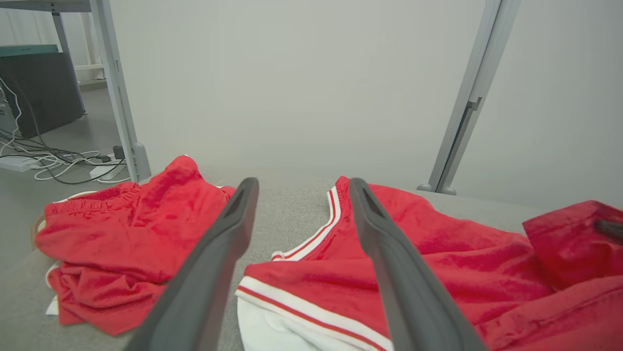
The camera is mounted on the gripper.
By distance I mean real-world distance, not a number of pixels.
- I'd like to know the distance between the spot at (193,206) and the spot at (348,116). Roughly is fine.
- 0.48 m
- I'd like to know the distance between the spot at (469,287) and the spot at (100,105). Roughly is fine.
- 2.70 m
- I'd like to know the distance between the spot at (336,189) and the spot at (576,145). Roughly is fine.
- 0.72 m
